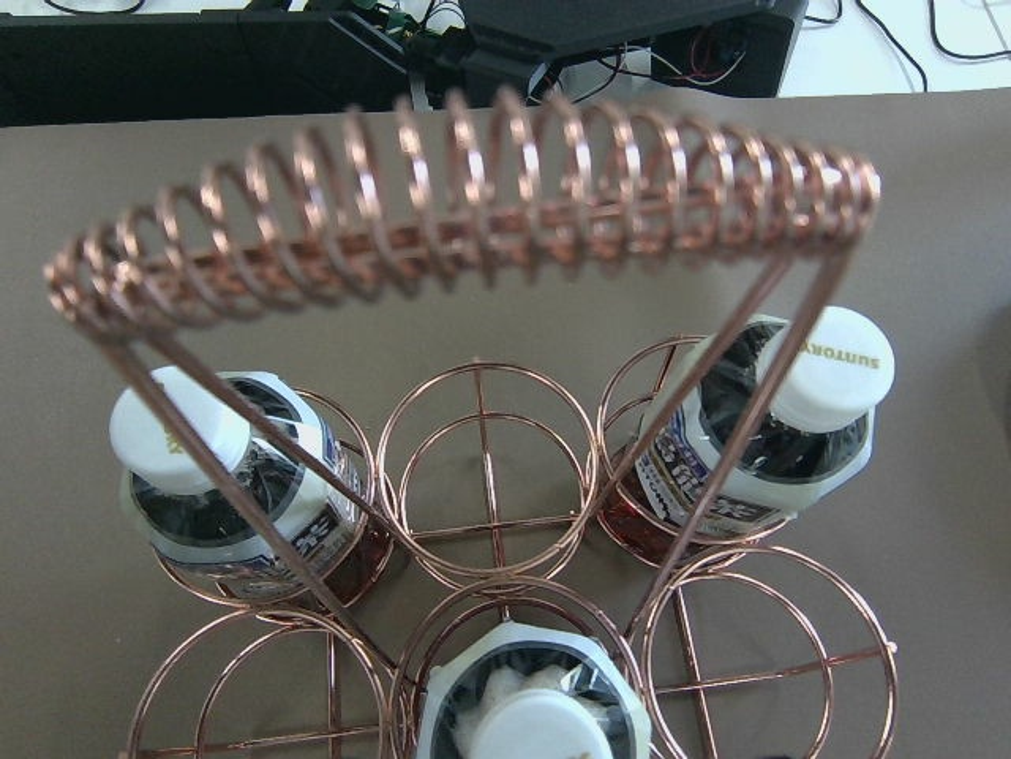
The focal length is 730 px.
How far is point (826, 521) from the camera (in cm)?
39.0
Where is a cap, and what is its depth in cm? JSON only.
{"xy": [841, 375], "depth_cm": 19.1}
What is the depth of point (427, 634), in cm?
36.6
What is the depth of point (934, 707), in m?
0.350
